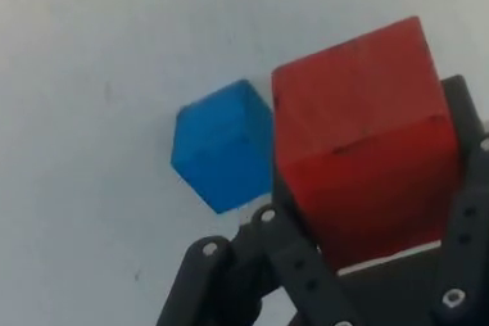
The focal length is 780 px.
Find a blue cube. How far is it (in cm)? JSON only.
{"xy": [222, 141], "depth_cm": 43.1}
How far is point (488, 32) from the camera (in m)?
0.43
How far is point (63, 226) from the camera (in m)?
0.55
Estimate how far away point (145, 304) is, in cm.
62.2
